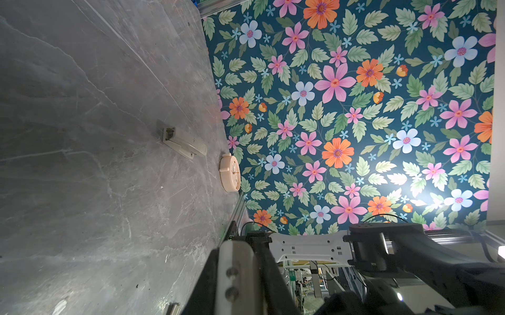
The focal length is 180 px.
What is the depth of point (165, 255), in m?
0.30
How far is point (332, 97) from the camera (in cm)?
68.5
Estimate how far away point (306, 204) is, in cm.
80.4
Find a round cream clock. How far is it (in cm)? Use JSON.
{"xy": [228, 165], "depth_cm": 60.3}
